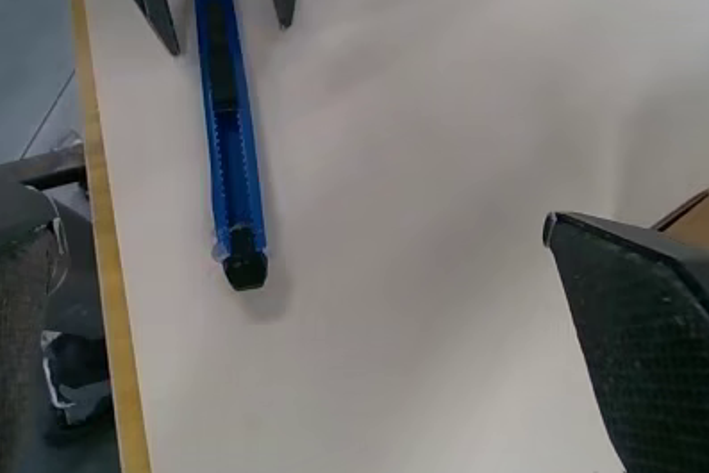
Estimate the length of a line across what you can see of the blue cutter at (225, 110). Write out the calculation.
Real size ≈ 1.4 cm
Opposite edges: (205, 112), (250, 109)
Size in pixels = √((250 − 205)² + (112 − 109)²) = 45 px
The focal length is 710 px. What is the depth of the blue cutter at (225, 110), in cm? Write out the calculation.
Depth = focal length × real size / size in pixels = 710 × 1.4 / 45 = 22.1 cm
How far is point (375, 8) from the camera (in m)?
0.248
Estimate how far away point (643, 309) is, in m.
0.078
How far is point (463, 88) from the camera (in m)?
0.233
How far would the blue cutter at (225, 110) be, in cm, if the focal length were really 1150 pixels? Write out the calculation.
Depth = focal length × real size / size in pixels = 1150 × 1.4 / 45 = 35.8 cm
